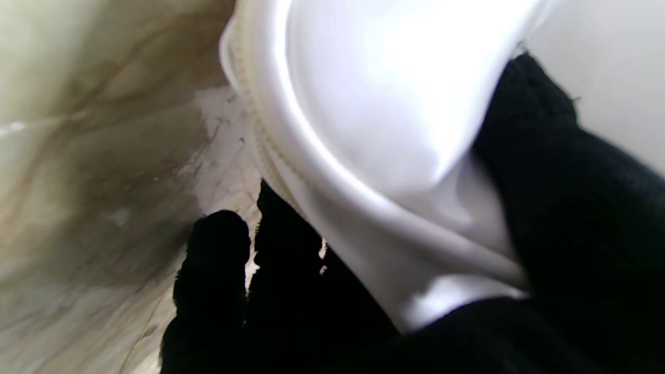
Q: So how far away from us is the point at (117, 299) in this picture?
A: Maybe 8.5 centimetres.
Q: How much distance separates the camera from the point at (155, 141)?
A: I'd say 6.9 centimetres.
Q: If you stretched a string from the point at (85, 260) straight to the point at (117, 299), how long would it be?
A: Straight line: 2.4 centimetres.
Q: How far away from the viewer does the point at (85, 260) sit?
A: 6.8 centimetres, roughly.
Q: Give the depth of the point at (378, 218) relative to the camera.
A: About 5.8 centimetres.
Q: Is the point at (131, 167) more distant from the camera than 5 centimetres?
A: yes
